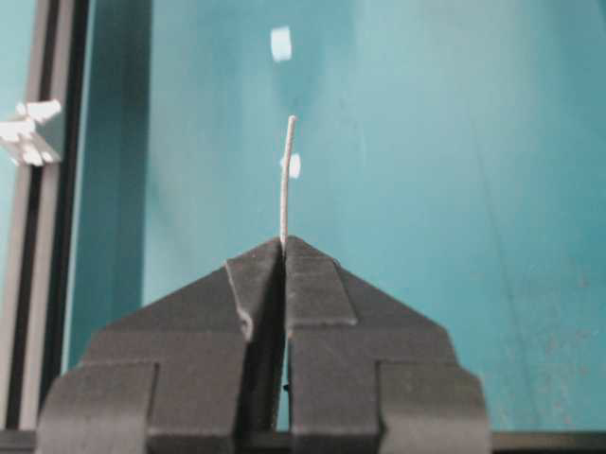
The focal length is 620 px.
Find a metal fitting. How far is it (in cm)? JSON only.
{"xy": [28, 132], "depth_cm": 25.0}
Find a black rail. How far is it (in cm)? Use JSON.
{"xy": [38, 237], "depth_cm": 26.3}
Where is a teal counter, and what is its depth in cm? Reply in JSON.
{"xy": [454, 143], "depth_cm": 30.6}
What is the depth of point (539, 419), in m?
0.260
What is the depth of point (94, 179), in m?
0.311
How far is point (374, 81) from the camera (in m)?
0.320
